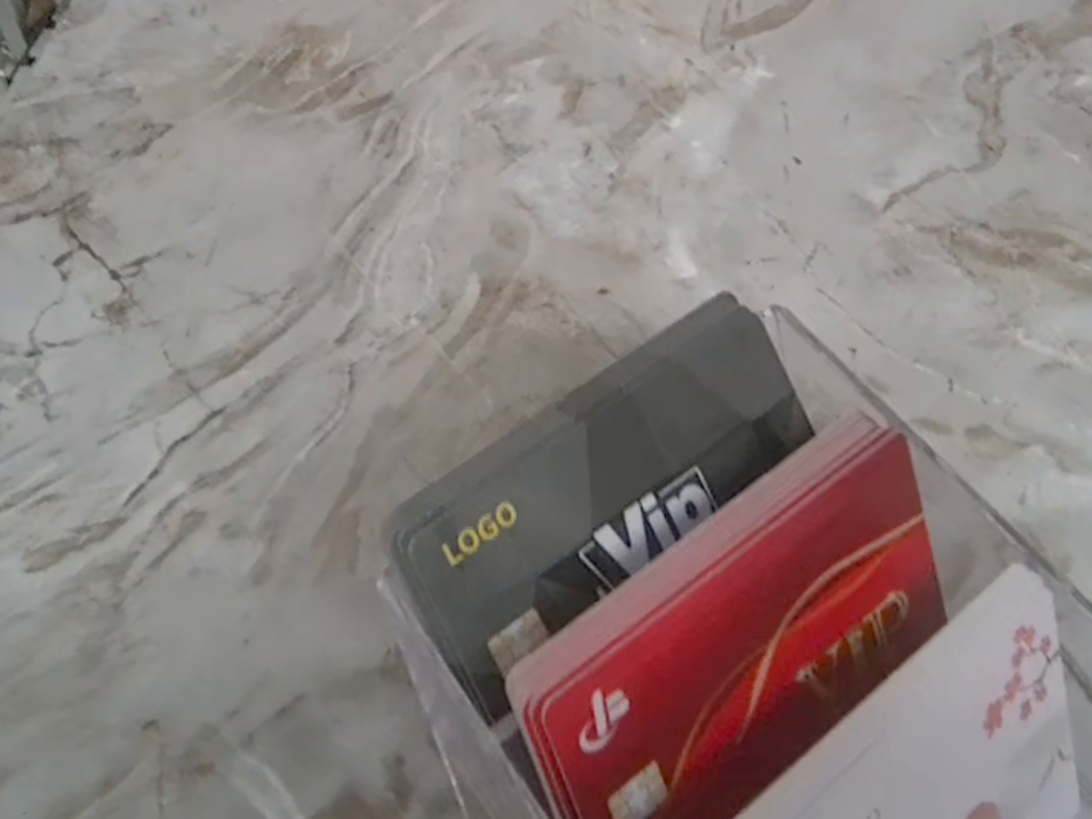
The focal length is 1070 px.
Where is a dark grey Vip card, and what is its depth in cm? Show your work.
Position in the image: (542, 522)
Edge pixels: (430, 628), (781, 364)
Size in the image = √((781 − 430)² + (628 − 364)²) = 439 px
True size ≈ 8.6 cm
Depth = focal length × true size ÷ size in the image = 1070 × 8.6 ÷ 439 = 21.0 cm
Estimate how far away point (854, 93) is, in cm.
38.4
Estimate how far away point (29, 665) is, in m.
0.259
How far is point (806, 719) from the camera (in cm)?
19.9
